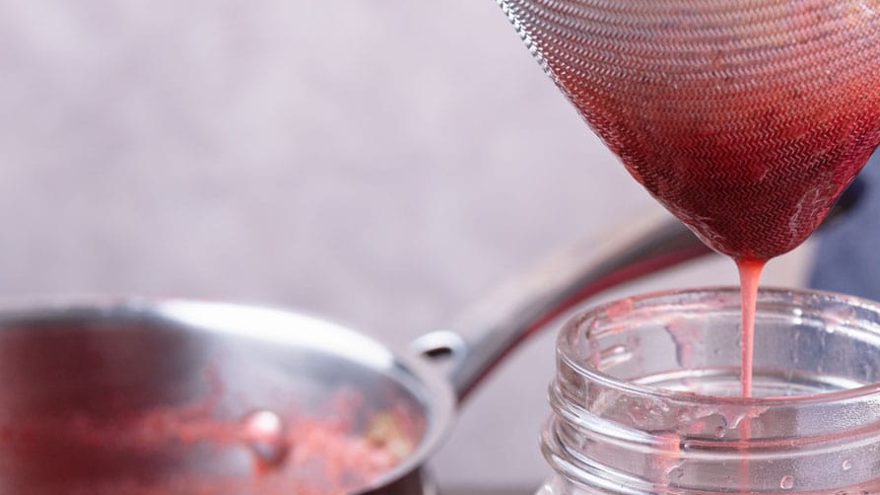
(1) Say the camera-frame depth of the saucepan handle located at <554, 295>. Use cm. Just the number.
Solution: 70.4
